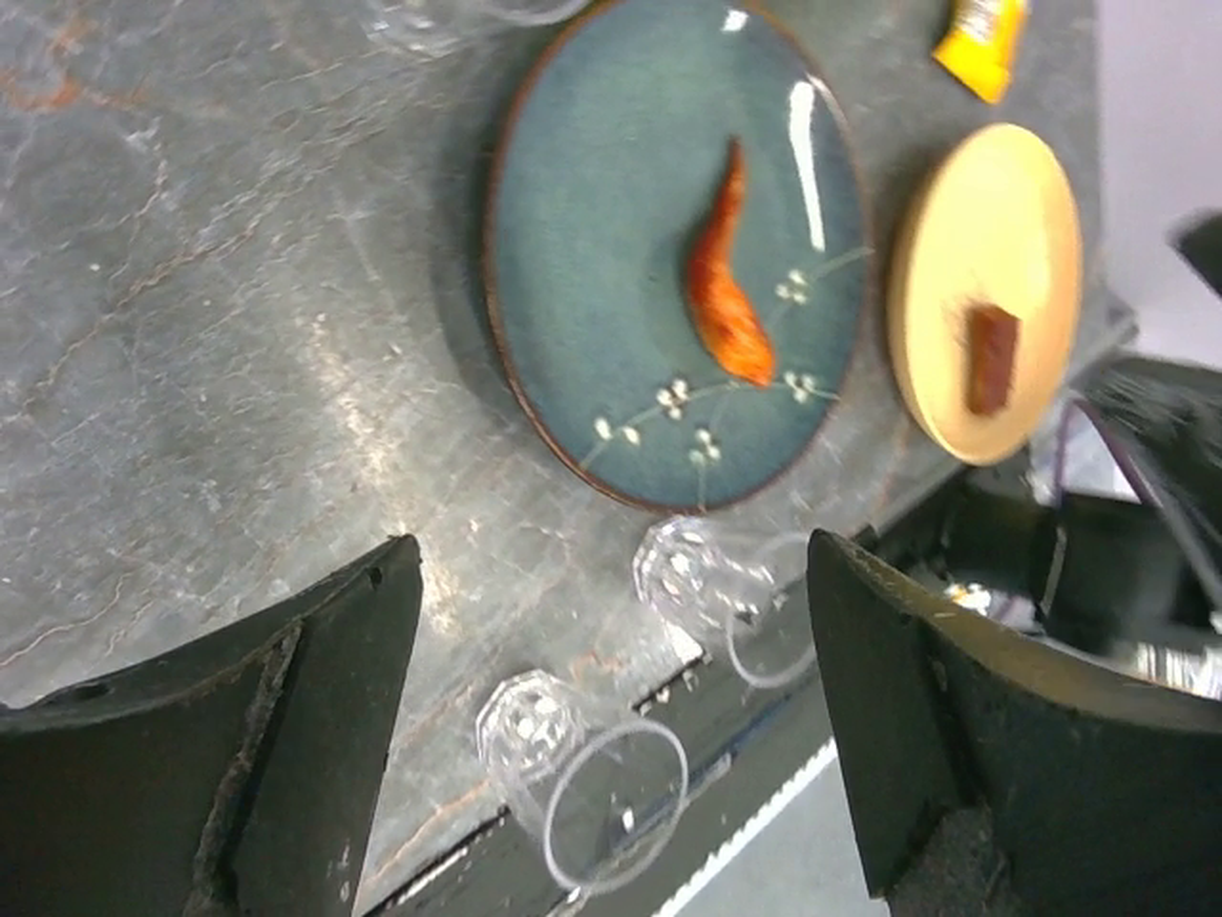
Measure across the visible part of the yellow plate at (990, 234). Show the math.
Actual span ≈ 20.0 cm
Edges: (975, 463), (993, 127)
Apparent span = √((993 − 975)² + (463 − 127)²) = 336 px
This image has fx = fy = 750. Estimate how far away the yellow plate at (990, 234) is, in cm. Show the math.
Distance = focal length × actual span ÷ apparent span = 750 × 20.0 ÷ 336 = 44.6 cm
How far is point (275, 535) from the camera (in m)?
0.25
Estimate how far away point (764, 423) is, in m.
0.36
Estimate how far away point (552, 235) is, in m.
0.29
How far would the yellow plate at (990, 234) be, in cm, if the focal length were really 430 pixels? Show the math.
Distance = focal length × actual span ÷ apparent span = 430 × 20.0 ÷ 336 = 25.6 cm
